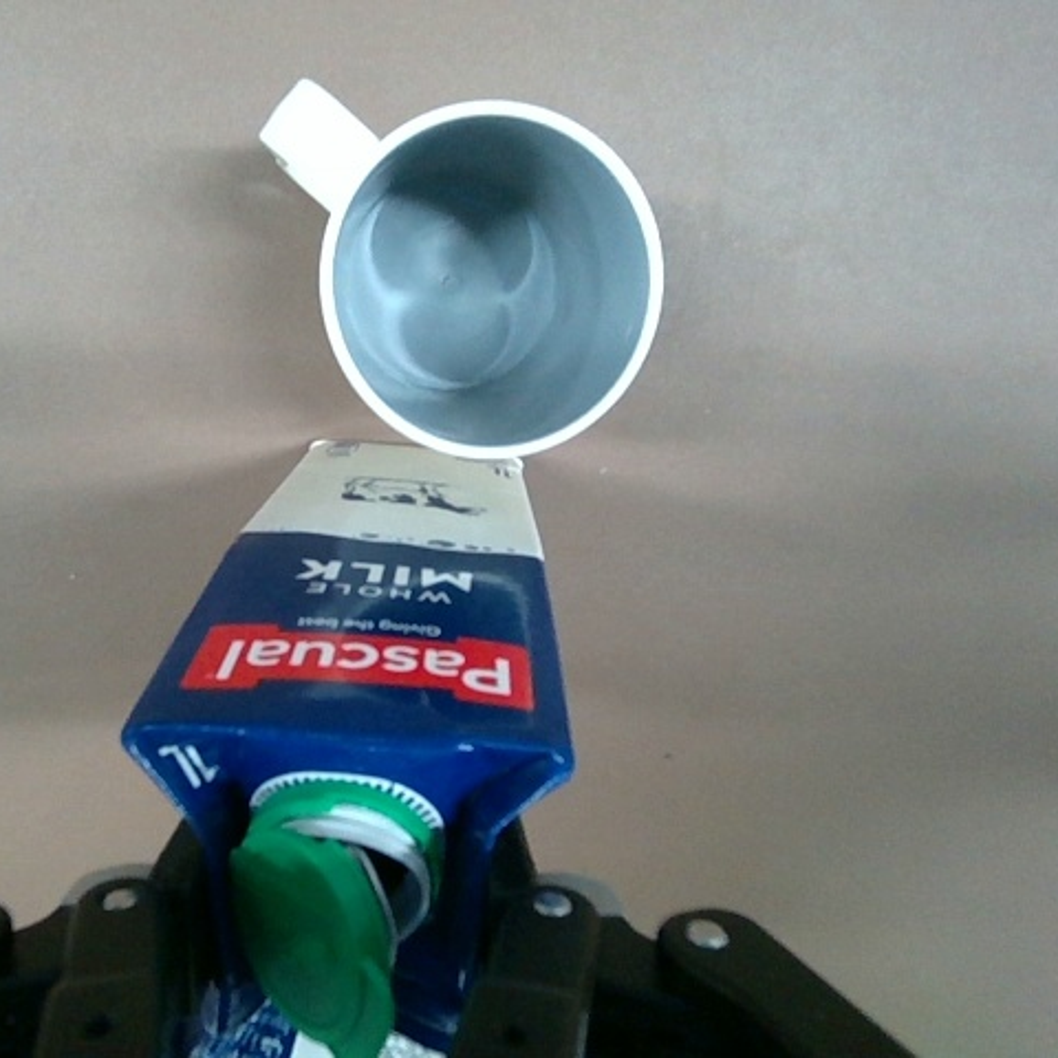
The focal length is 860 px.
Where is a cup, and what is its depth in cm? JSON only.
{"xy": [490, 278], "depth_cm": 28.7}
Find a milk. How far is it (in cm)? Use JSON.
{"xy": [362, 660], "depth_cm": 14.2}
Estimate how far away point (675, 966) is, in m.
0.105
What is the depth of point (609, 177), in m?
0.195
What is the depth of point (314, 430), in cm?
30.2
